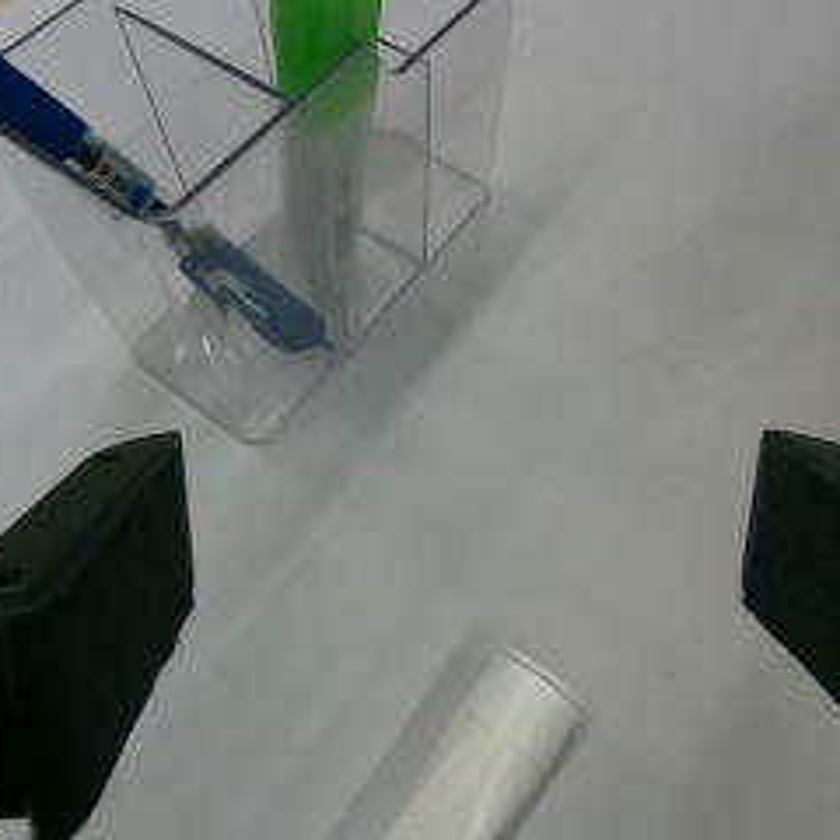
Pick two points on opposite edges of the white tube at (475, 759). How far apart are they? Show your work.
True size ≈ 2.2 cm
Endpoints: (444, 740), (531, 792)
Apparent size = √((531 - 444)² + (792 - 740)²) = 101 px
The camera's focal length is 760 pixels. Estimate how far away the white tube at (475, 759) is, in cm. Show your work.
Depth = focal length · true size / apparent size = 760 · 2.2 / 101 = 16.6 cm
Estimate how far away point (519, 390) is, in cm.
23.5
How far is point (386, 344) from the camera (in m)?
0.24
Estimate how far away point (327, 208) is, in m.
0.18
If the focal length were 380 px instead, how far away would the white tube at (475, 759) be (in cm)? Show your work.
Depth = focal length · true size / apparent size = 380 · 2.2 / 101 = 8.3 cm
